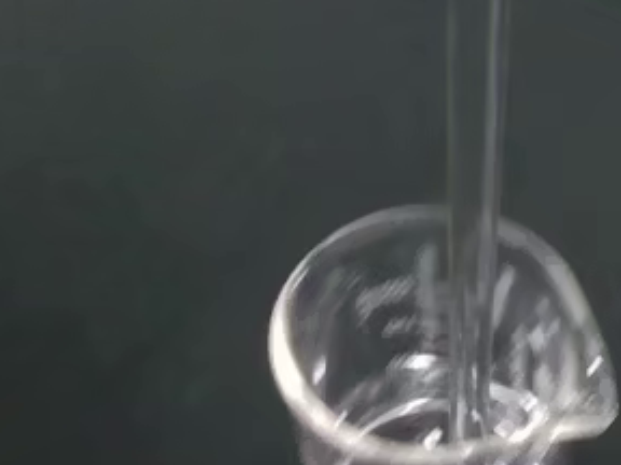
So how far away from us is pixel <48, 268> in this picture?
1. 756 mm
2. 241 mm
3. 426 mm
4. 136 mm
3. 426 mm
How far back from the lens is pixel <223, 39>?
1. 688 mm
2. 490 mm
2. 490 mm
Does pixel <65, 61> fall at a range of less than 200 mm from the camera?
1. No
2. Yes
1. No
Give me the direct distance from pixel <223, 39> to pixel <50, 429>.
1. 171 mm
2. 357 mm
1. 171 mm
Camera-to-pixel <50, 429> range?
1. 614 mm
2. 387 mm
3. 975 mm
2. 387 mm
